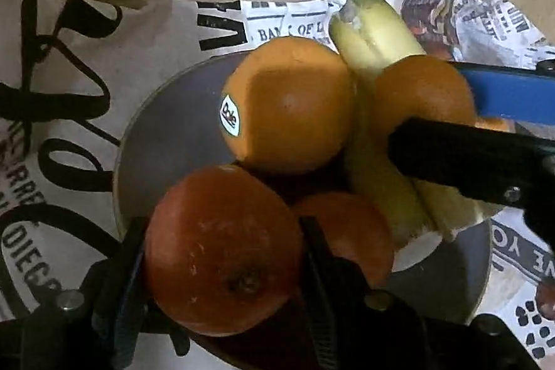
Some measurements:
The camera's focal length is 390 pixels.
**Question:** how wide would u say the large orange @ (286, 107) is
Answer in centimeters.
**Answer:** roughly 5.8 centimeters

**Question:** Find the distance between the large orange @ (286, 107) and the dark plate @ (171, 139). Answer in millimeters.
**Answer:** roughly 66 millimeters

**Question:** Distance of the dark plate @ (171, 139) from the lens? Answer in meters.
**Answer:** roughly 0.192 meters

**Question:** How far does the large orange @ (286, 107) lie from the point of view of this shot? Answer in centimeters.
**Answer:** roughly 15.4 centimeters

